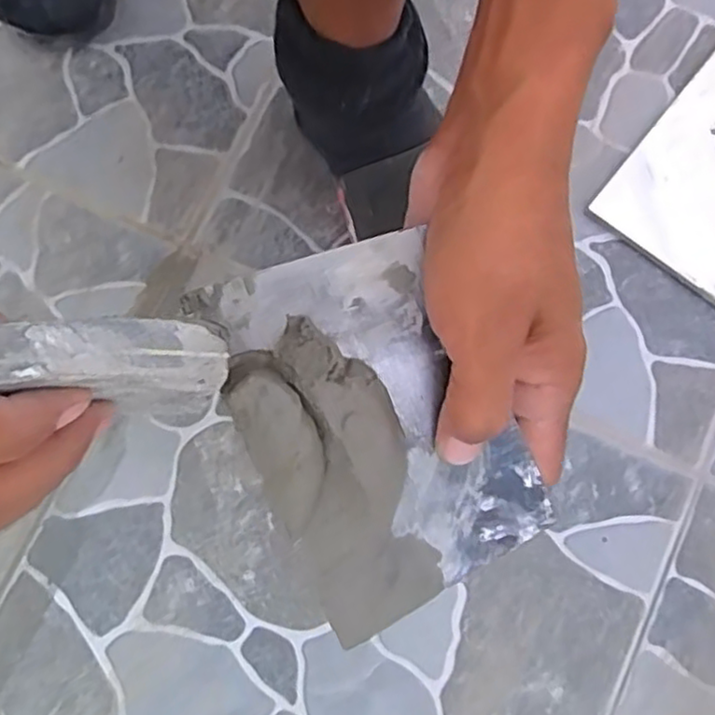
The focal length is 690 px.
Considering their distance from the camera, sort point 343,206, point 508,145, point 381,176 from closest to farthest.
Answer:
point 508,145 < point 381,176 < point 343,206

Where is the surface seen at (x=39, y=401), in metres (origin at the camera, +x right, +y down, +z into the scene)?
(-0.087, 0.012, 0.188)

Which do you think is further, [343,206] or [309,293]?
[343,206]

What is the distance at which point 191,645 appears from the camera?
18.03 inches

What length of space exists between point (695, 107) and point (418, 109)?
23.1 centimetres

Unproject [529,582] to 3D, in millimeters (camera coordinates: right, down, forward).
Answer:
(115, 151, 458)

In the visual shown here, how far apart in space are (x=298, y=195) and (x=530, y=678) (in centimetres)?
37.3

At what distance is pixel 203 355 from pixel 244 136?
15.06 inches

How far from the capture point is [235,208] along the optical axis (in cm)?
51.6

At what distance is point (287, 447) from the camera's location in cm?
23.7

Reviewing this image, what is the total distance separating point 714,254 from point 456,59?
24.7 cm

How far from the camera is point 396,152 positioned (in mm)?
431

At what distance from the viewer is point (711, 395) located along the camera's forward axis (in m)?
0.47

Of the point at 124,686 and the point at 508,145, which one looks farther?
the point at 124,686

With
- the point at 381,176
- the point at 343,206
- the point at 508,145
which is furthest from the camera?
the point at 343,206

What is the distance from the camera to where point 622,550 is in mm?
459

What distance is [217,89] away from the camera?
1.756ft

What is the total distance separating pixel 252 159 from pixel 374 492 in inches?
14.06

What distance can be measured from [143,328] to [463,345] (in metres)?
0.10

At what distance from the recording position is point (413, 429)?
253mm

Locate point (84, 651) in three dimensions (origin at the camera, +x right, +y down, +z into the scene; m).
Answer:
(-0.181, 0.195, 0.456)

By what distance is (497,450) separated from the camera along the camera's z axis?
256mm
